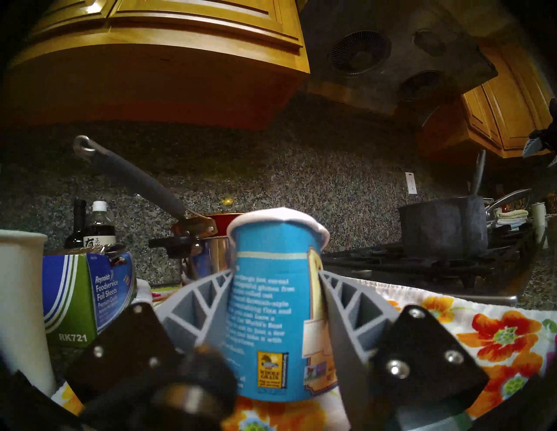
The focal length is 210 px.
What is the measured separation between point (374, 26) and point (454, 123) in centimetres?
70.1

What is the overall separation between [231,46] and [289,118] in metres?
0.391

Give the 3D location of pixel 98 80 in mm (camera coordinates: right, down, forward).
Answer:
(-390, -294, 360)

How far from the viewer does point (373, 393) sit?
4.9 centimetres

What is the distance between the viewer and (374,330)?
0.071 meters

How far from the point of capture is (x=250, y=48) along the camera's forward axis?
397 millimetres

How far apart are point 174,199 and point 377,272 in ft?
1.109

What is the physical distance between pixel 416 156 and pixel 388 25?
727 mm

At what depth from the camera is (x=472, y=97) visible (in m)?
0.917

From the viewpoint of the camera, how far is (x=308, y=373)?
0.283 feet

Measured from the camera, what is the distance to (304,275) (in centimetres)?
9.8

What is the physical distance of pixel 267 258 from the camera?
95 millimetres

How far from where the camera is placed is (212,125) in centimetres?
62.7

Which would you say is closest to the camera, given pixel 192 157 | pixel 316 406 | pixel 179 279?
pixel 316 406

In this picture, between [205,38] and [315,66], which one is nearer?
[205,38]

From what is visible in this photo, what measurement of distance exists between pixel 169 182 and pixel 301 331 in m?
0.578

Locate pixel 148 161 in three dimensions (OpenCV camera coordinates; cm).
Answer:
(-35.4, -14.9, 54.1)

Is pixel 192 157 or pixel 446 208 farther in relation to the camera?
pixel 192 157

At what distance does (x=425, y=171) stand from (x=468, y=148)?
274 mm

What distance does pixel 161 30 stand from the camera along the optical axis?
32.2 centimetres

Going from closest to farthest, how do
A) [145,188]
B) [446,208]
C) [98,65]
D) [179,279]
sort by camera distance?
[145,188] → [446,208] → [98,65] → [179,279]

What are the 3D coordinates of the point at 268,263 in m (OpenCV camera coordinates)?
(-0.004, 0.021, 0.095)

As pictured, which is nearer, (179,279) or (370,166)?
(179,279)
